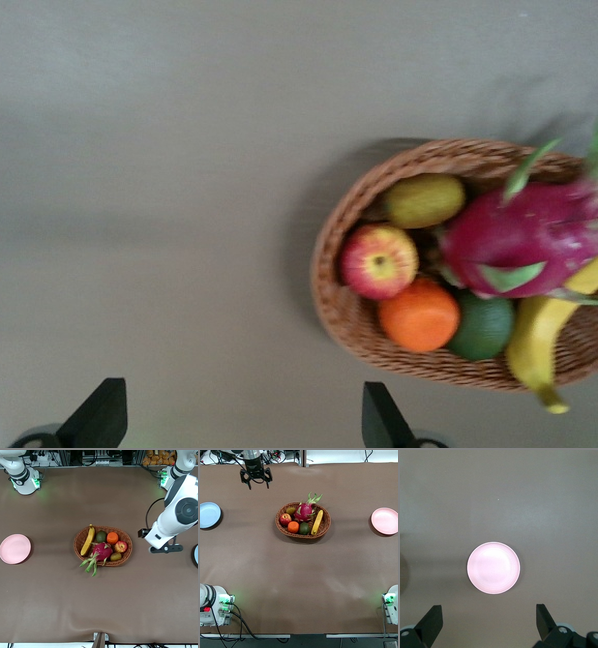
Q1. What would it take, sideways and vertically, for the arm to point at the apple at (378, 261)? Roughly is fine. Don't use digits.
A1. Right: four inches; up: one inch.

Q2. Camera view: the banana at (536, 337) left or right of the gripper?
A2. Right.

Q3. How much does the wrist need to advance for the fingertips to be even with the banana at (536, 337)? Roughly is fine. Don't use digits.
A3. Nine inches.

